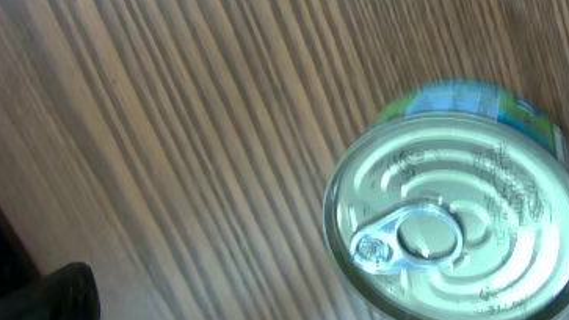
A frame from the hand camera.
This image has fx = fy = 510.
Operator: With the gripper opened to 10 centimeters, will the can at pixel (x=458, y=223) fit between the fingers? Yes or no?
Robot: Yes.
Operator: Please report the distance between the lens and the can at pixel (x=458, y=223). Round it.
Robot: 14 centimeters.
